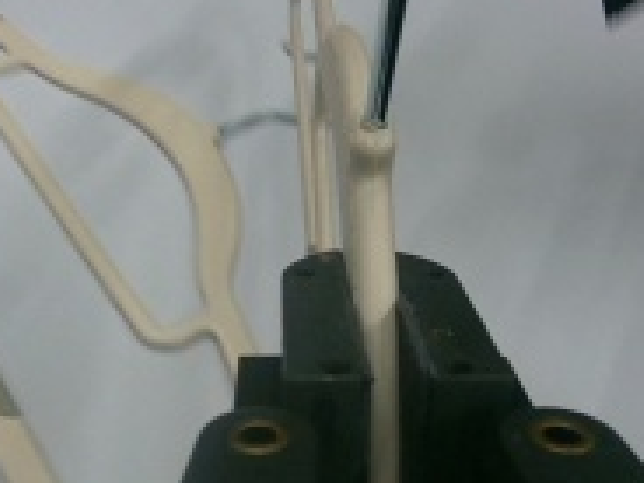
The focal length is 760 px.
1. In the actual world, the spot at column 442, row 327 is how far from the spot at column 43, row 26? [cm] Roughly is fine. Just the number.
31
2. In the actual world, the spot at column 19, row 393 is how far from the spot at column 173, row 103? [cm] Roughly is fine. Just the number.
14
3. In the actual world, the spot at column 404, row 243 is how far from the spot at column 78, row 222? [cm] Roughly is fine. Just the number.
13
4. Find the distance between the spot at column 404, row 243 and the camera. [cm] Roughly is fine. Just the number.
31
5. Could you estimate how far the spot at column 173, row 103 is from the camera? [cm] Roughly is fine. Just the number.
33
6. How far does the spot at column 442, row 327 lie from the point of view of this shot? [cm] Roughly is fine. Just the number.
9
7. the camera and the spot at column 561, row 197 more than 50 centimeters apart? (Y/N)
N
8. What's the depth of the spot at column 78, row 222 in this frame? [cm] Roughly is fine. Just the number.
28
